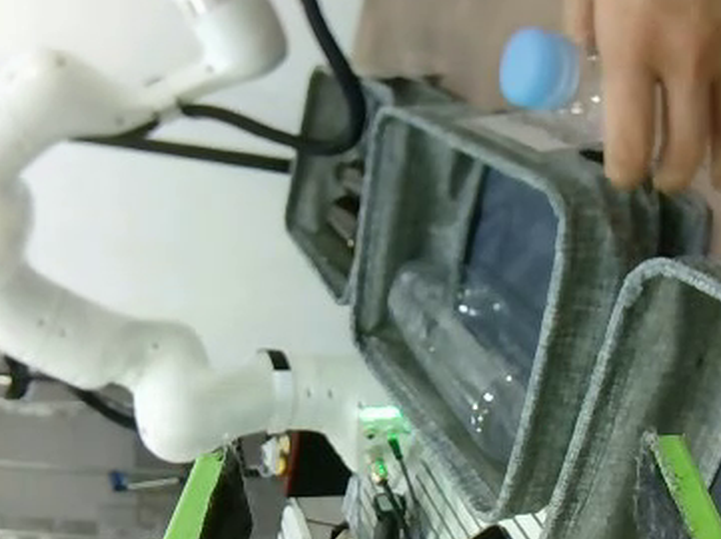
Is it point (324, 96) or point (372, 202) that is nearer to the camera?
point (372, 202)

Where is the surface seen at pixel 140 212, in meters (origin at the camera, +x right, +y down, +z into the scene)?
(-0.496, -0.126, 1.582)

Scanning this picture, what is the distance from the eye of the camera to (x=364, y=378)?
1062 mm

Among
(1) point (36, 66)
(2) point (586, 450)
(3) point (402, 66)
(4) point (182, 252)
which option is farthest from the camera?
(4) point (182, 252)

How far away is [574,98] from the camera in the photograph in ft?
0.902

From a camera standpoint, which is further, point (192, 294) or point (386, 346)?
point (192, 294)

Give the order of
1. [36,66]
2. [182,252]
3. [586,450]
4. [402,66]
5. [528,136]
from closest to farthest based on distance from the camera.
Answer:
[586,450]
[528,136]
[36,66]
[402,66]
[182,252]

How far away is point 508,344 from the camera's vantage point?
58.0 centimetres

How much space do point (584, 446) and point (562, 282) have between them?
0.087m

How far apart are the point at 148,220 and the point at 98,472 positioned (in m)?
2.868

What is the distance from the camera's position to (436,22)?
0.766 meters

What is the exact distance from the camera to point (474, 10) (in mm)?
682

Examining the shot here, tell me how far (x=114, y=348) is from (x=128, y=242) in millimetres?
753

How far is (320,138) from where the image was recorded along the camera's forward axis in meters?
0.933

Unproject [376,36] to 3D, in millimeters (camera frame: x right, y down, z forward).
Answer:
(19, -312, 941)

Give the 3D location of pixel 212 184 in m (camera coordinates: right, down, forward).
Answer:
(-0.327, -0.185, 1.570)

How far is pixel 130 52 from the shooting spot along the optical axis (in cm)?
136.9

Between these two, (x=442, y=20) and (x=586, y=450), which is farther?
(x=442, y=20)

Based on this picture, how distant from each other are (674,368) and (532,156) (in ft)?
0.495

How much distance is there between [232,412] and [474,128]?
64.1 centimetres

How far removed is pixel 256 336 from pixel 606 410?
156.9cm

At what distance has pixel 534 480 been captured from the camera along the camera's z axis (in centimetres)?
41.3

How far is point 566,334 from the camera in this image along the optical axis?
379mm
